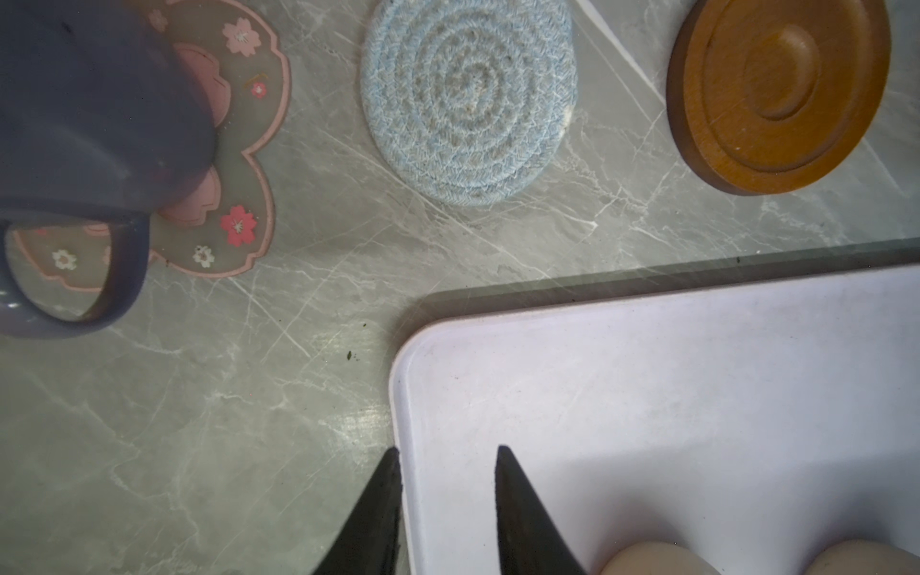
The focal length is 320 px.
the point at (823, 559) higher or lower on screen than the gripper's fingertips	lower
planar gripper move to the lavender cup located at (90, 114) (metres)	0.100 left and 0.087 up
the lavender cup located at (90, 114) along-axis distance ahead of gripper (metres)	0.041
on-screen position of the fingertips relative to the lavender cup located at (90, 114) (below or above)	below
